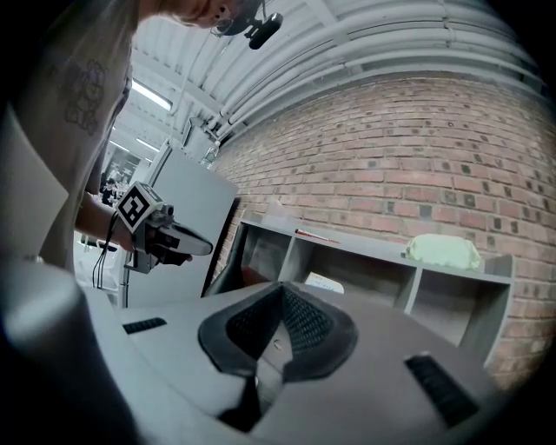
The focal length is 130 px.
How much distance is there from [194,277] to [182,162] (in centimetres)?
71.8

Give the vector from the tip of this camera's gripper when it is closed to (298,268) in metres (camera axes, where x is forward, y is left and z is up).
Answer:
(0.302, -0.056, -0.107)

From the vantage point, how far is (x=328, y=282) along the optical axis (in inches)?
13.67

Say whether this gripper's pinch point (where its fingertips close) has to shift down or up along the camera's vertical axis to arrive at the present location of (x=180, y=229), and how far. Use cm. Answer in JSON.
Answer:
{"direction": "up", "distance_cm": 3.2}

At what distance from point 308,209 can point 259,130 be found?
1286 millimetres

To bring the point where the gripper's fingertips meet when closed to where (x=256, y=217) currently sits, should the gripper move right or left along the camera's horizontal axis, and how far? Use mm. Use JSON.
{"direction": "left", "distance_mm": 124}

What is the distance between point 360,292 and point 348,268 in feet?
0.266

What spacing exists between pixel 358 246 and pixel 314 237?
168 millimetres

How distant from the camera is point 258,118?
5.115 ft

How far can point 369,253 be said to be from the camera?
242mm

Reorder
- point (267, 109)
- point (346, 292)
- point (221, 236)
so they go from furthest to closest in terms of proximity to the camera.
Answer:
point (267, 109), point (221, 236), point (346, 292)

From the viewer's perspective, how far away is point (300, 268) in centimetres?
41.7

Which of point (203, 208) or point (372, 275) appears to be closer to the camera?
point (372, 275)

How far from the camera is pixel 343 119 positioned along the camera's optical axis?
23.37 inches

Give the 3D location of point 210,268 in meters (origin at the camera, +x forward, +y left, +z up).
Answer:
(0.904, 0.564, -0.388)

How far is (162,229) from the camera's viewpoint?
18.3 centimetres

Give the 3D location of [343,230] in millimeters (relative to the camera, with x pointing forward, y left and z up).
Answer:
(431, -210, -41)

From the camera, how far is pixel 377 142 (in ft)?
1.428

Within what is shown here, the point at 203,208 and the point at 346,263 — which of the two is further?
the point at 203,208

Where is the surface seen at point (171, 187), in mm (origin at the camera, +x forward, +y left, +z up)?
(581, 615, 175)

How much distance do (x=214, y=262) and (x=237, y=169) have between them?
35.94 inches

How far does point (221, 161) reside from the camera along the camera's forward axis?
185.9cm

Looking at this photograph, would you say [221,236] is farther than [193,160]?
Yes

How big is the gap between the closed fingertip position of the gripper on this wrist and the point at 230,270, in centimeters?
33.9

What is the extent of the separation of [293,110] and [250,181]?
787 millimetres

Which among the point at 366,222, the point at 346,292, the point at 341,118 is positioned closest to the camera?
the point at 346,292

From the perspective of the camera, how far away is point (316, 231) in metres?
0.492
